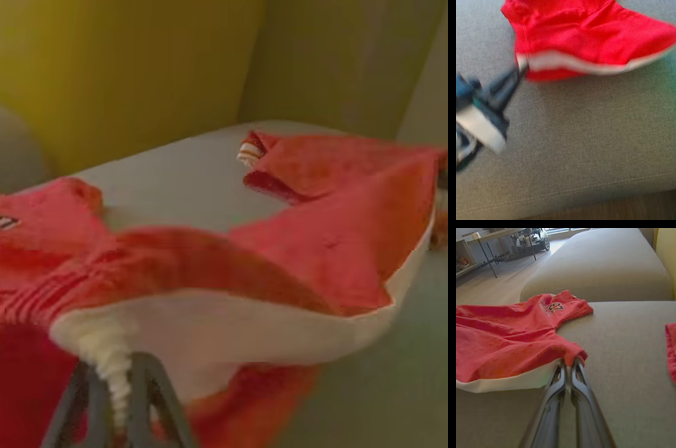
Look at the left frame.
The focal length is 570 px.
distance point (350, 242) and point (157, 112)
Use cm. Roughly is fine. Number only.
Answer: 56
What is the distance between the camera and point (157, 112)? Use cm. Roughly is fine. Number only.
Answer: 79
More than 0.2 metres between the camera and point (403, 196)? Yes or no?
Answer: Yes.
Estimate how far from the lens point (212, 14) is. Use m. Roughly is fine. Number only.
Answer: 0.79
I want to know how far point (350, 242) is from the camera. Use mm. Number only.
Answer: 265
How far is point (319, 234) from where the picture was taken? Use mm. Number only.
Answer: 275
